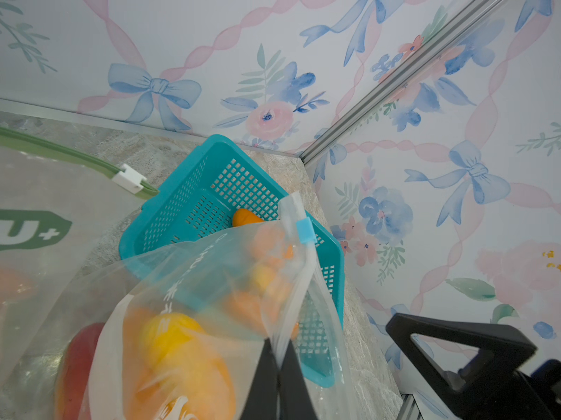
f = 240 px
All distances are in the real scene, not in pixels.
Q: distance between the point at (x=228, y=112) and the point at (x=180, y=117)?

9.9 cm

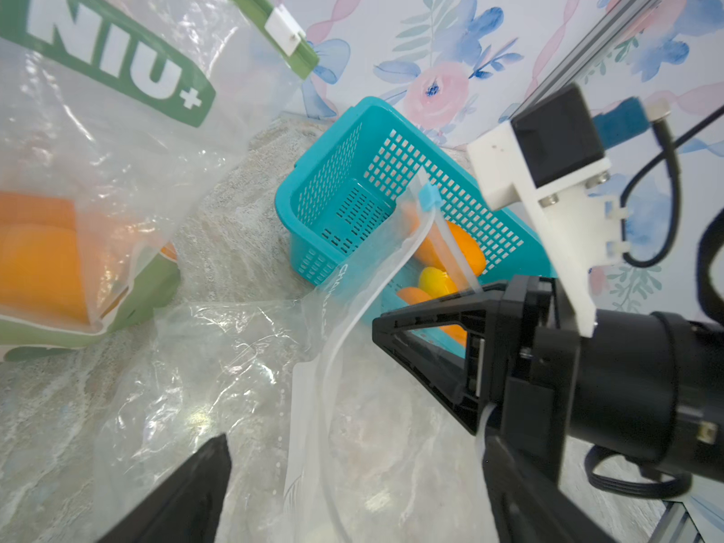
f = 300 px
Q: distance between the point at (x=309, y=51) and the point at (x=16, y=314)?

16.7 cm

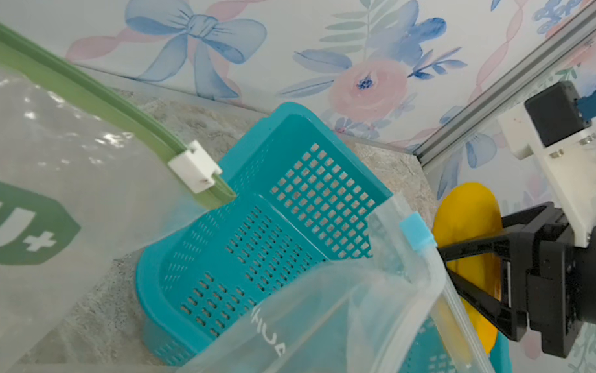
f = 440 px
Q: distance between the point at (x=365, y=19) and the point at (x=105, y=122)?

44.0 cm

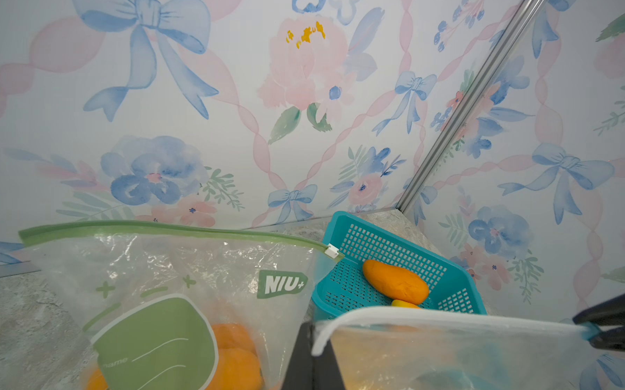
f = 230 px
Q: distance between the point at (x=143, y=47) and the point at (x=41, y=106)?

14.0 cm

